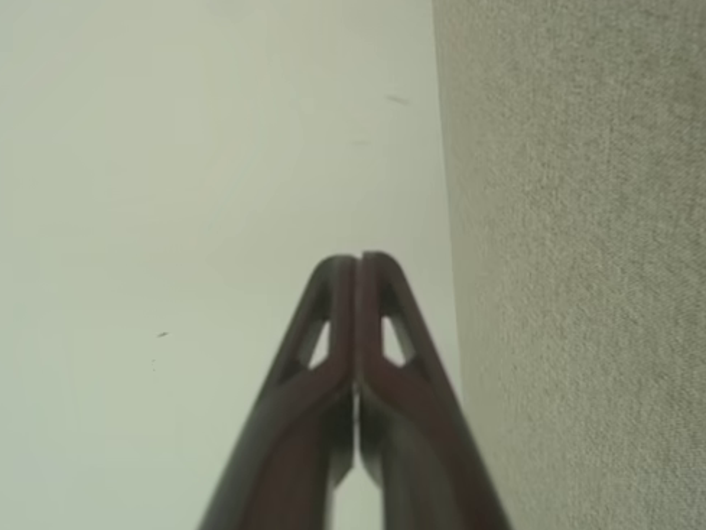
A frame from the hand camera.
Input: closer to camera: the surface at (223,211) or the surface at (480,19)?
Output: Closer: the surface at (480,19)
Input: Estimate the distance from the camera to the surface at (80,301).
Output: The surface at (80,301) sits about 56.2 cm away.
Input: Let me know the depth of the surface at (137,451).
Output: The surface at (137,451) sits about 62.9 cm away.
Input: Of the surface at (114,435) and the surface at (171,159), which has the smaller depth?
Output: The nearer one is the surface at (171,159).
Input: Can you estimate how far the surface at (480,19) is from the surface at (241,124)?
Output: I'd say 27.3 cm.
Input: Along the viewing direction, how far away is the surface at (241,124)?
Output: Its depth is about 52.3 cm.
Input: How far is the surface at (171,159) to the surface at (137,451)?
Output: I get 26.6 cm.
